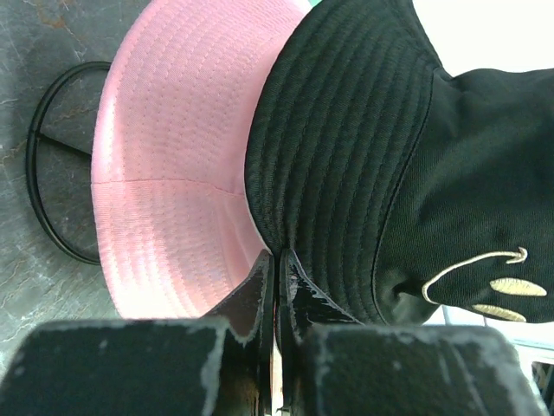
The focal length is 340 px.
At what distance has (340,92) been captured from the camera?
15.8 centimetres

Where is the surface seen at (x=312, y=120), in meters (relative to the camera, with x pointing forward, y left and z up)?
(0.153, -0.013, 0.039)

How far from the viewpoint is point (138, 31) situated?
0.133 meters

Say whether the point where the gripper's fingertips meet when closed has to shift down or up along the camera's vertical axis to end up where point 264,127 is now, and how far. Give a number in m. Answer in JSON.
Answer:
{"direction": "up", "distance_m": 0.054}

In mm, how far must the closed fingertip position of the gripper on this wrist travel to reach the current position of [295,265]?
34

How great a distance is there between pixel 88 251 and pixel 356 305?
0.183 m

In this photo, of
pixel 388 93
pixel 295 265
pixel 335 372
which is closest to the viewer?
pixel 335 372

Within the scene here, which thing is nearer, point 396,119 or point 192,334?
point 192,334

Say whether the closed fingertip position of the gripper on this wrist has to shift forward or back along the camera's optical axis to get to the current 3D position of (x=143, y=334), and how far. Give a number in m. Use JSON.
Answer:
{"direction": "back", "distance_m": 0.116}

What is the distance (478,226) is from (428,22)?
71.1cm

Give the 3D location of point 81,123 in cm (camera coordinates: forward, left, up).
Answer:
(21.6, 13.0, 5.4)

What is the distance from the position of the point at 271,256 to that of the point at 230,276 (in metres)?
0.035

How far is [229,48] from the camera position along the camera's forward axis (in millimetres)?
157

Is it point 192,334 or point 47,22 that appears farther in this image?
point 47,22

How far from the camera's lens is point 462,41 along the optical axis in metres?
0.702

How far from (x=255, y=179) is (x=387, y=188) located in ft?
0.206

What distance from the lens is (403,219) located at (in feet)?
0.533

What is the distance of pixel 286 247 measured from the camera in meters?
0.139

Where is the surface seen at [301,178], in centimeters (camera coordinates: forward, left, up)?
(15.1, -0.9, 1.3)

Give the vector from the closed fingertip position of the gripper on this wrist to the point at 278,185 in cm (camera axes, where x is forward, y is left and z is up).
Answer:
(0.1, -0.1, 2.9)

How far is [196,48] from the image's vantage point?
0.483 ft

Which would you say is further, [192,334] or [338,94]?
[338,94]

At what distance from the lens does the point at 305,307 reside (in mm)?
83

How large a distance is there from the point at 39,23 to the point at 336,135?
0.173m

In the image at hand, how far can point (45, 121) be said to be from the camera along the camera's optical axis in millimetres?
190

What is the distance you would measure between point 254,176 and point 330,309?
77mm

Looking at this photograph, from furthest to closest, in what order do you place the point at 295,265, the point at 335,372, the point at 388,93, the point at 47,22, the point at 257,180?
the point at 47,22 → the point at 388,93 → the point at 257,180 → the point at 295,265 → the point at 335,372
